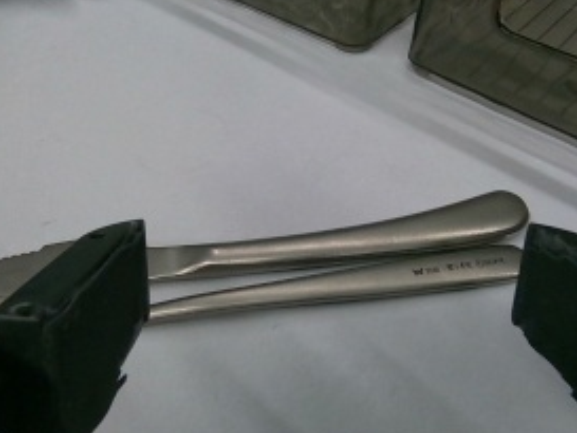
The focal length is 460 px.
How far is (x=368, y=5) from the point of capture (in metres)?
0.205

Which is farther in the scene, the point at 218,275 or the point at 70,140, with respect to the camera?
the point at 70,140

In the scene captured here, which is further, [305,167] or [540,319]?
[305,167]

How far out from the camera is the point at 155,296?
143 millimetres

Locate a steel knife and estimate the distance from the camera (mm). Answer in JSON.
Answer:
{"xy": [345, 243], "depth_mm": 149}

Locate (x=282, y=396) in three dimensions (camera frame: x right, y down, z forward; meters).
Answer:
(-0.002, 0.048, 0.124)

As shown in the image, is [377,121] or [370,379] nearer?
[370,379]

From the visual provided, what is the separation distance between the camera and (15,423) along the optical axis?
0.198 feet

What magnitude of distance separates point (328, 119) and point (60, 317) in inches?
5.90

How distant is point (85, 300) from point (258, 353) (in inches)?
2.88

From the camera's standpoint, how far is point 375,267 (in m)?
0.142

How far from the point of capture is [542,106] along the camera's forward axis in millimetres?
176

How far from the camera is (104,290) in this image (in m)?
0.073

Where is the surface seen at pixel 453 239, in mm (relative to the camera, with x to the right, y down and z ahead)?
(54, 8, 150)

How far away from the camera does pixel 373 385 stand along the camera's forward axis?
0.409ft

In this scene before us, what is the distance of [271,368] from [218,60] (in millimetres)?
154

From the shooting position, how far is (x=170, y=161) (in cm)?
18.0
